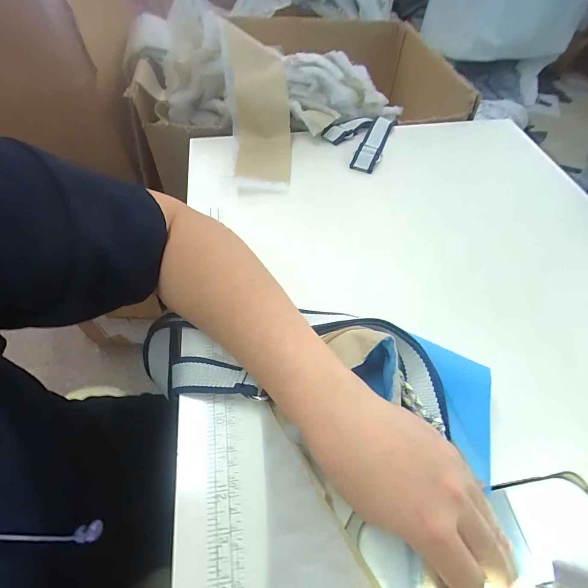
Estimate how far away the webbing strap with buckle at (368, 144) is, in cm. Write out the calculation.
Edge pixels: (321, 134), (390, 134)
Physical size ≈ 10.4 cm
Size in pixels = 390 − 321 = 69 px
Focal length ≈ 330 px
Distance = focal length × physical size / size in pixels = 330 × 10.4 / 69 = 49.7 cm
